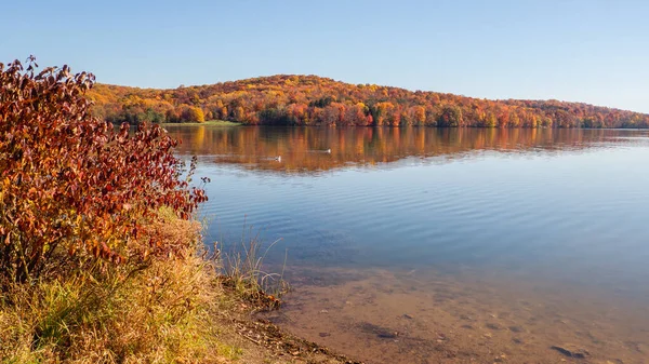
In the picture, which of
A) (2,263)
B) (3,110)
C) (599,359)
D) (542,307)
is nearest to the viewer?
(3,110)

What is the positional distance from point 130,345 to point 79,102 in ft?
9.14

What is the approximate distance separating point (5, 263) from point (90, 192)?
65.9 inches

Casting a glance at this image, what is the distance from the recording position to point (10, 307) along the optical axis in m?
5.79

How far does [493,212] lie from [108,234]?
14912 mm

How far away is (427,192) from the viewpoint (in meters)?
21.8

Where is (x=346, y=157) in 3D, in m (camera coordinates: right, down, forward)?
(1.66, -1.86, 38.59)

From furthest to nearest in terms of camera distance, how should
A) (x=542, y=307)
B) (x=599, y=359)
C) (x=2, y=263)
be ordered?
1. (x=542, y=307)
2. (x=599, y=359)
3. (x=2, y=263)

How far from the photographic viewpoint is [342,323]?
8.55 meters

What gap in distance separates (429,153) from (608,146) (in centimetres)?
2863

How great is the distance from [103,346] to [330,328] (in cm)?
388

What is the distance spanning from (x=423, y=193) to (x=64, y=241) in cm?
1662

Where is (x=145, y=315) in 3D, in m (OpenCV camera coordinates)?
(-2.06, 1.54, 5.92)

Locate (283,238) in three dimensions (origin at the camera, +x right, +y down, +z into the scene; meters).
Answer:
(-1.10, 1.53, 13.98)

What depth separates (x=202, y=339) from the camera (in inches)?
255

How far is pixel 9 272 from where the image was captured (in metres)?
6.25

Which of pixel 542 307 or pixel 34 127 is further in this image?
pixel 542 307

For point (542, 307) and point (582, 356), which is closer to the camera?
point (582, 356)

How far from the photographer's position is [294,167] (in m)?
30.6

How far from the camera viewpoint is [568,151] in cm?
4894

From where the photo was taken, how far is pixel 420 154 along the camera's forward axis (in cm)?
4178

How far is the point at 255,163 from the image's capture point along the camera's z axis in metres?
33.0
